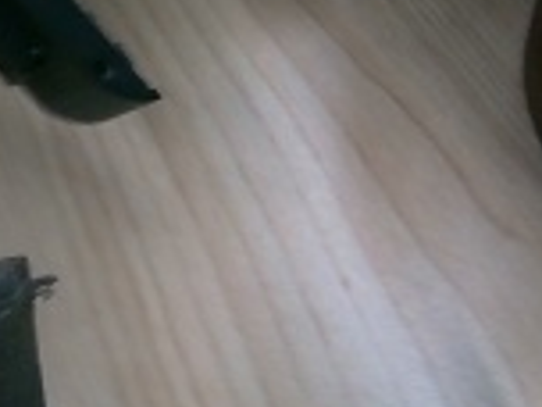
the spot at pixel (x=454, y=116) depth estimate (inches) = 6.7
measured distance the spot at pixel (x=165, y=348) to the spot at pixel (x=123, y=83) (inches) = 2.0
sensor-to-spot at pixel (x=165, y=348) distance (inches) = 6.0
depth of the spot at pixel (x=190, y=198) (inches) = 6.6
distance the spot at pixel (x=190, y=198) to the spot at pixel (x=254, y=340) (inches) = 1.4
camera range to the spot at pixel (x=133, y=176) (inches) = 6.8
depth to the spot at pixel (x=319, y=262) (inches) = 6.2
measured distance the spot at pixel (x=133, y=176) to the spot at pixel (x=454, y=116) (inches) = 2.8
